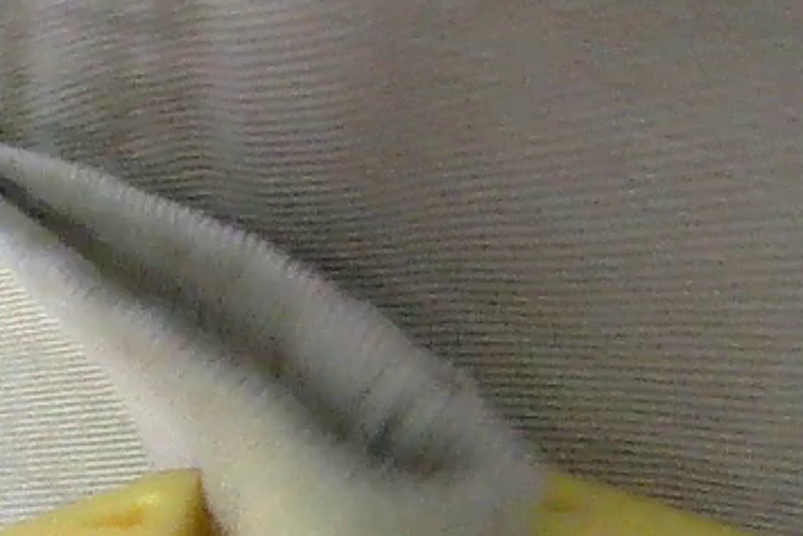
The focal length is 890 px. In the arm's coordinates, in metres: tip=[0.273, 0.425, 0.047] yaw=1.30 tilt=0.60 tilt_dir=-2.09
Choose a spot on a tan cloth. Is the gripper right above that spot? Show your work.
Tan cloth: pixel (353, 532)
Spot straight below the gripper: (343, 504)
Error right in the picture ≈ 0.008 m
Error up in the picture ≈ 0.007 m, ignoring height (the point only appears below the landing spot because of the viewpoint)
Picture right, in the arm's axes = (cos(yaw), sin(yaw)) = (cos(1.30), sin(1.30)) = (0.267, 0.964)
Picture up, in the arm's axes = (-sin(yaw), cos(yaw)) = (-0.964, 0.267)
Move = error right × picture right + error up × picture up = 0.008 × (0.267, 0.964) + 0.007 × (-0.964, 0.267) = (-0.005, 0.010) m
New position = tip + move = (0.273, 0.425) + (-0.005, 0.010) = (0.268, 0.435) m
Length of the move = √((-0.005)² + 0.010²) = 0.011 m
Lined up (within 0.02 m)? 0.011 < 0.02, so yes
